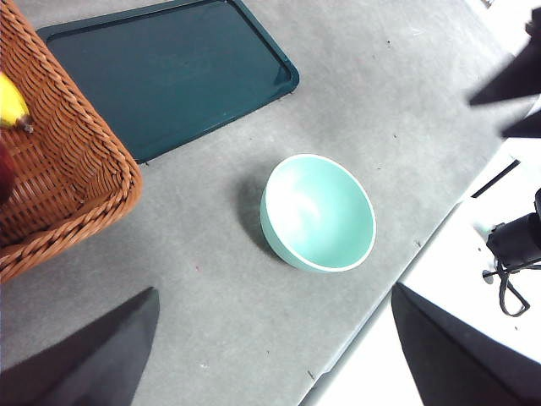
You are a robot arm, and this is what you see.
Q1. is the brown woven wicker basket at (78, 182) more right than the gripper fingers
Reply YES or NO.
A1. NO.

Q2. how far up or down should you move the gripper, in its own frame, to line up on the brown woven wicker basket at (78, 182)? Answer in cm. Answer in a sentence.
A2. The TCP, moving up or down in the gripper's own frame to center on the brown woven wicker basket at (78, 182), needs to go 2.3 cm down.

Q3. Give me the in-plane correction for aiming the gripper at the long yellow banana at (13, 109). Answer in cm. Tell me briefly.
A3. 19.7 cm to the left and 3.6 cm up, roughly.

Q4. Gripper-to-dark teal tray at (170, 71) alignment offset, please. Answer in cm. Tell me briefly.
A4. Approximately 11.6 cm to the left and 5.9 cm up.

